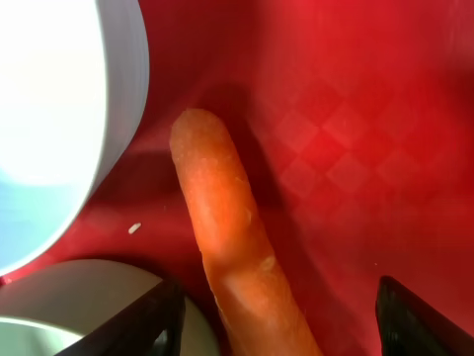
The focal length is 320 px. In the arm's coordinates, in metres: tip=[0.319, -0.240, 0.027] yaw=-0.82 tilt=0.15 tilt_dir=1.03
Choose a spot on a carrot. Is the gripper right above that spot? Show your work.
Carrot: pixel (261, 315)
Going straight down, the gripper lands at: (282, 258)
Offset right in the picture ≈ -0.006 m
Offset up in the picture ≈ -0.016 m
Picture right, in the arm's axes = (cos(yaw), sin(yaw)) = (cos(-0.82), sin(-0.82)) = (0.682, -0.731)
Picture up, in the arm's axes = (-sin(yaw), cos(yaw)) = (0.731, 0.682)
Move = offset right × picture right + offset up × picture up = -0.006 × (0.682, -0.731) + (-0.016) × (0.731, 0.682) = (-0.016, -0.007) m
New position = tip + move = (0.319, -0.240) + (-0.016, -0.007) = (0.303, -0.247) m
Distance to move = √((-0.016)² + (-0.007)²) = 0.017 m
Lined up (within 0.02 m)? 0.017 < 0.02, so yes
